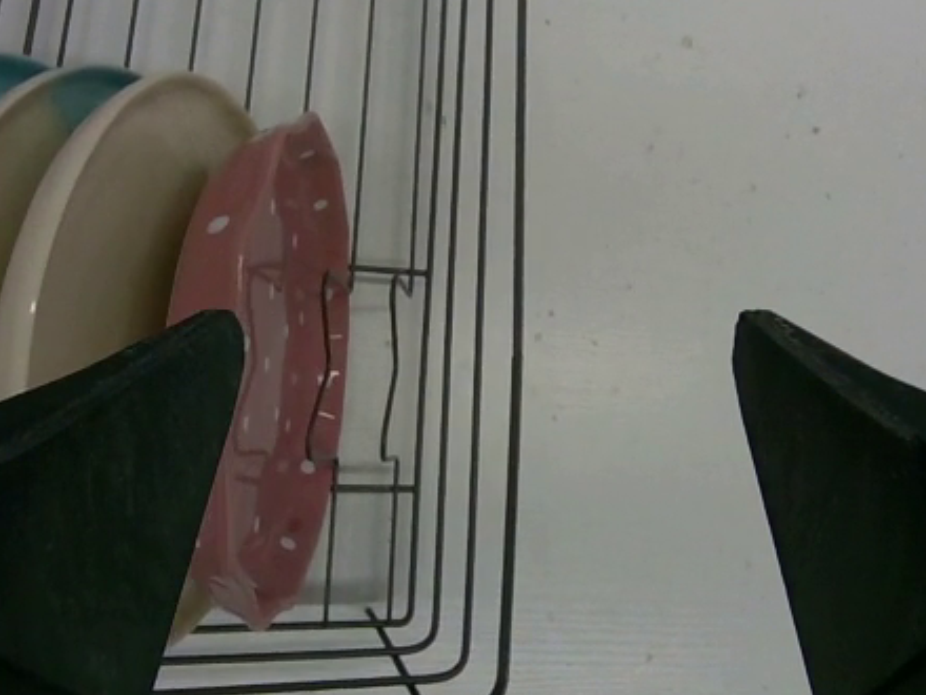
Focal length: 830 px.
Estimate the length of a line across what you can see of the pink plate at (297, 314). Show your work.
True size ≈ 16.5 cm
Edges: (258, 135), (258, 626)
Size in pixels = 626 − 135 = 491 px
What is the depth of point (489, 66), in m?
0.447
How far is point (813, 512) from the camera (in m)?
0.111
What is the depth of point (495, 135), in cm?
48.2
